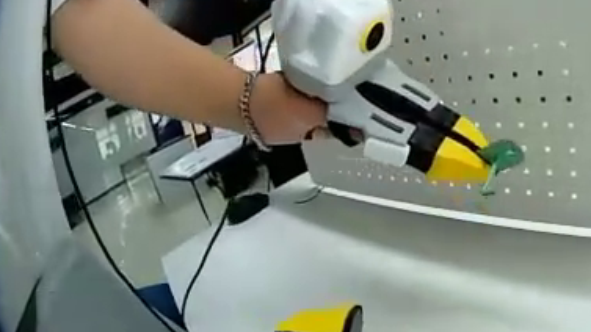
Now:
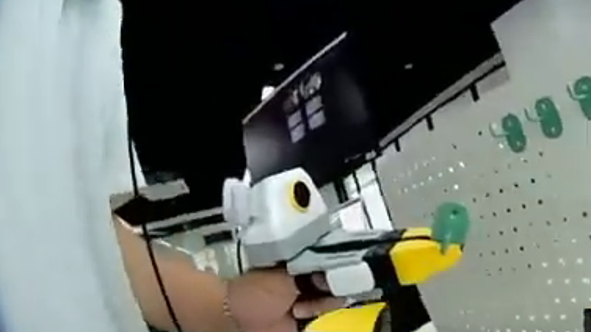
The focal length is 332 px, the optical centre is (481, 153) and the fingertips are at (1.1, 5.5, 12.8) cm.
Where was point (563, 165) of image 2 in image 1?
[454, 1]
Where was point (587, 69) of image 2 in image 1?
out of view
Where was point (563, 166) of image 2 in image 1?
[454, 3]
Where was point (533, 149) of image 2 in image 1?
out of view
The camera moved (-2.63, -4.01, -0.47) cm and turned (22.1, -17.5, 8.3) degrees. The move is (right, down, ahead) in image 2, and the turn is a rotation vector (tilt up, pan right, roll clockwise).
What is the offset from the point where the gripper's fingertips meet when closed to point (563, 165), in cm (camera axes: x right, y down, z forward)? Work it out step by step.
Match in image 1: (454, 1)
Lens distortion: too large to triangulate
Depth by eye ≈ 35.0 cm
Right of the camera ≈ 8.9 cm
Down from the camera ≈ 1.2 cm
Offset = (right, down, depth) - fingertips = (8.9, 1.2, 35.0) - (1.1, 5.5, 12.8) = (7.8, -4.3, 22.2) cm
Between the fingers? no
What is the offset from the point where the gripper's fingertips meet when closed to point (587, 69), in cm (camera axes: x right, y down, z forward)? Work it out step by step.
Match in image 1: out of view, so can't triangulate
Depth by eye ≈ 31.3 cm
Right of the camera ≈ 10.6 cm
Down from the camera ≈ -8.4 cm
Offset = (right, down, depth) - fingertips = (10.6, -8.4, 31.3) - (1.1, 5.5, 12.8) = (9.5, -13.9, 18.5) cm
Between the fingers? no
